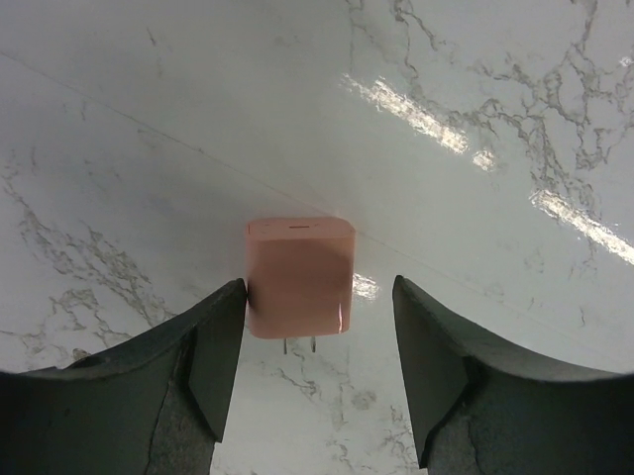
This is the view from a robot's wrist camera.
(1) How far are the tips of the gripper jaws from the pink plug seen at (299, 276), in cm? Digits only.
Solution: 0.9
